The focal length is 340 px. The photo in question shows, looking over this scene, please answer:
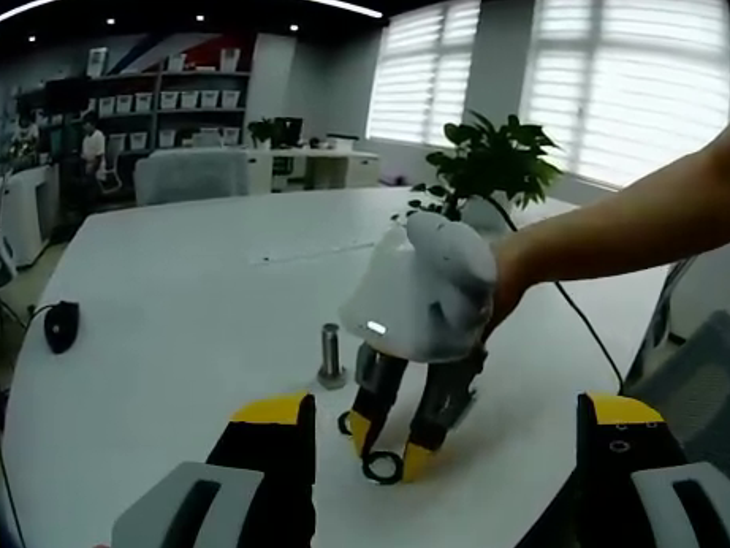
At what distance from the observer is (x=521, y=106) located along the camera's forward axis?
2.341m

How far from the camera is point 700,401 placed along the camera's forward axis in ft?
0.585

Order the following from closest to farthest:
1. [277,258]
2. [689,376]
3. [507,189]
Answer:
[689,376] → [277,258] → [507,189]

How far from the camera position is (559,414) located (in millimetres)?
298

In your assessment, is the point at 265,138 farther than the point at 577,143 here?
Yes

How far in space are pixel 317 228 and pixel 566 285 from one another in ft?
1.991

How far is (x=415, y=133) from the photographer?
3.571 meters

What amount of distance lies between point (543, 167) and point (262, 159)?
7.683ft

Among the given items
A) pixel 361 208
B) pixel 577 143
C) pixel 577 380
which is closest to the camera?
pixel 577 380

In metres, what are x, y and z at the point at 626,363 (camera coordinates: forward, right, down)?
(0.369, 0.372, 0.142)

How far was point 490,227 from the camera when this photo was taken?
3.257 feet

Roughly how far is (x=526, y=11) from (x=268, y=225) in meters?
2.955

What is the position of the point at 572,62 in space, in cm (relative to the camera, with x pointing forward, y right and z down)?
(187.8, 155.1, -168.4)

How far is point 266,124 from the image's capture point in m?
3.148

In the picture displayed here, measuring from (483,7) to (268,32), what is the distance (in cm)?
337.6

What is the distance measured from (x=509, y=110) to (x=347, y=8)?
286.0 centimetres

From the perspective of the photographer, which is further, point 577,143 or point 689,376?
point 577,143

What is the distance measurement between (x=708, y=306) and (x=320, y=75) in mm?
5860

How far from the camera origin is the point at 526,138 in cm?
86.3

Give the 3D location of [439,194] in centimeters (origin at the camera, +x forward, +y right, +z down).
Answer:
(98.6, 22.4, -24.4)

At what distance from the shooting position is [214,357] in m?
0.364

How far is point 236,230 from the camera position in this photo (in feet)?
2.588

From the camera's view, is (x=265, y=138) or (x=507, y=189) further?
(x=265, y=138)
